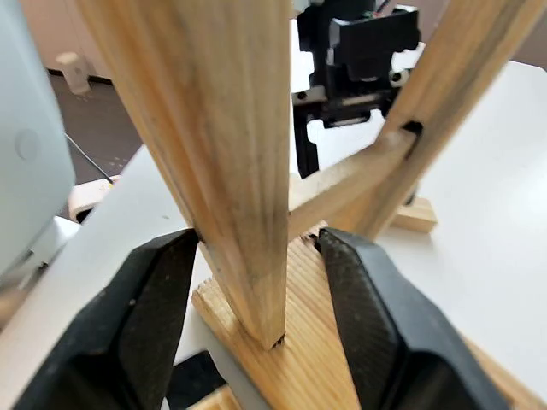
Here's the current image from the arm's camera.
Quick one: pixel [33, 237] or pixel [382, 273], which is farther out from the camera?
Pixel [33, 237].
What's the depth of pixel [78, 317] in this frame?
5.8 cm.
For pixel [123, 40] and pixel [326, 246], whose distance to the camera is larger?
Pixel [326, 246].
